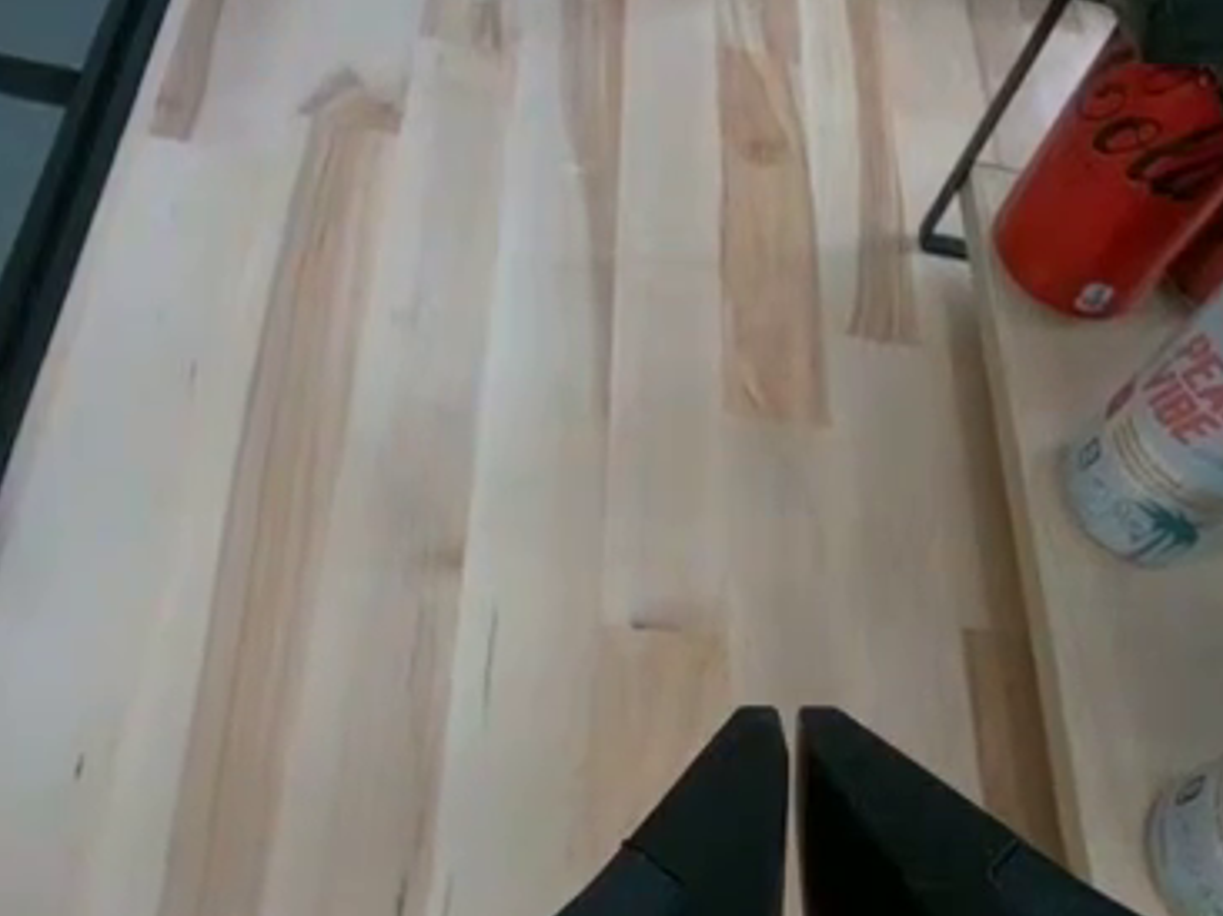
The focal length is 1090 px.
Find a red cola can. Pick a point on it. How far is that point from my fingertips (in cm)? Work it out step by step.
Where the fingertips would meet: at (811, 765), depth ≈ 10.9 cm
Red cola can: at (1147, 152), depth ≈ 34.9 cm
Ahead = object depth - fingertip depth = 34.9 - 10.9 = 24.0 cm
Right of the fingertips ≈ 13.2 cm
Down from the fingertips ≈ -15.6 cm
Straight-line distance = sqrt(ahead^2 + right^2 + down^2) = sqrt(24.0^2 + 13.2^2 + (-15.6)^2) = 31.5 cm
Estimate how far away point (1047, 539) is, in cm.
36.9
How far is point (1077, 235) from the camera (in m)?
0.382
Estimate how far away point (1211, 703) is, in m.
0.352
